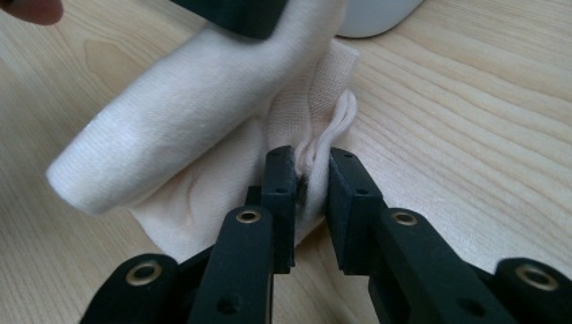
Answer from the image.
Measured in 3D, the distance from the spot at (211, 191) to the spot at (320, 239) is 4.0 cm.
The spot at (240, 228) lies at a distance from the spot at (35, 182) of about 13.4 cm.
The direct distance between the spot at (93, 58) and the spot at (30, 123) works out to 5.3 cm.
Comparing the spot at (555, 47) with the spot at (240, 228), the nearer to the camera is the spot at (240, 228).
